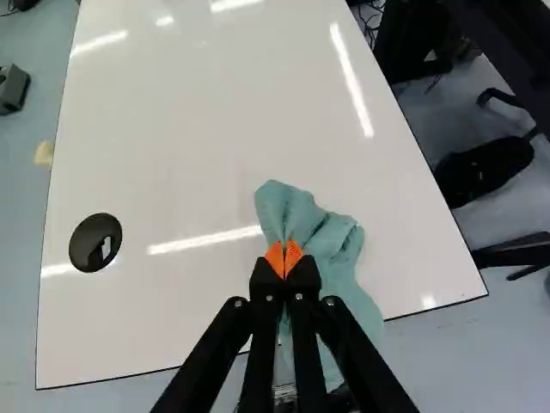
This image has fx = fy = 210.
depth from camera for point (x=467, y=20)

519 millimetres

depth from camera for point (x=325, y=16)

382 millimetres

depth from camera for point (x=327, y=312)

118 millimetres

